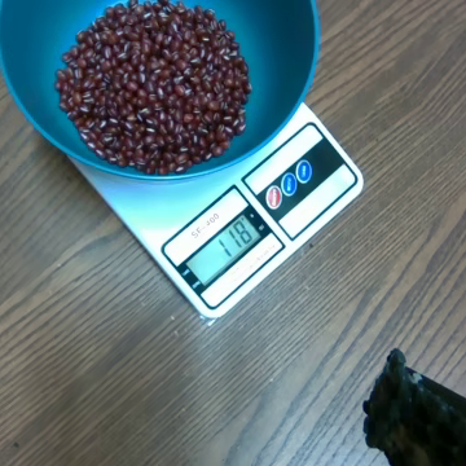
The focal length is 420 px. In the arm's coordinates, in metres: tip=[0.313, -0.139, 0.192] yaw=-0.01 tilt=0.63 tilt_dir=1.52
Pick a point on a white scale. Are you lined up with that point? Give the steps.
White scale: at (220, 224)
Where the gripper would land, going straight down: (169, 333)
Gap right in the image ≈ 0.033 m
Gap up in the image ≈ 0.073 m
Image right, in the arm's axes = (cos(yaw), sin(yaw)) = (cos(-0.01), sin(-0.01)) = (1.000, -0.010)
Image up, in the arm's axes = (-sin(yaw), cos(yaw)) = (0.010, 1.000)
Move = gap right * image right + gap up * image up = 0.033 * (1.000, -0.010) + 0.073 * (0.010, 1.000) = (0.034, 0.073) m
Target = tip + move = (0.313, -0.139) + (0.034, 0.073) = (0.347, -0.066) m
Length of the move = sqrt(0.034^2 + 0.073^2) = 0.081 m
Lined up (within 0.02 m)? 0.081 >= 0.02, so no
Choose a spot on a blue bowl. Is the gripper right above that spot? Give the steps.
Blue bowl: at (275, 26)
Where the gripper would land, going straight down: (169, 333)
Gap right in the image ≈ 0.059 m
Gap up in the image ≈ 0.183 m
Image right, in the arm's axes = (cos(yaw), sin(yaw)) = (cos(-0.01), sin(-0.01)) = (1.000, -0.010)
Image up, in the arm's axes = (-sin(yaw), cos(yaw)) = (0.010, 1.000)
Move = gap right * image right + gap up * image up = 0.059 * (1.000, -0.010) + 0.183 * (0.010, 1.000) = (0.061, 0.182) m
Target = tip + move = (0.313, -0.139) + (0.061, 0.182) = (0.374, 0.043) m
Length of the move = sqrt(0.061^2 + 0.182^2) = 0.192 m
Lined up (within 0.02 m)? 0.192 >= 0.02, so no
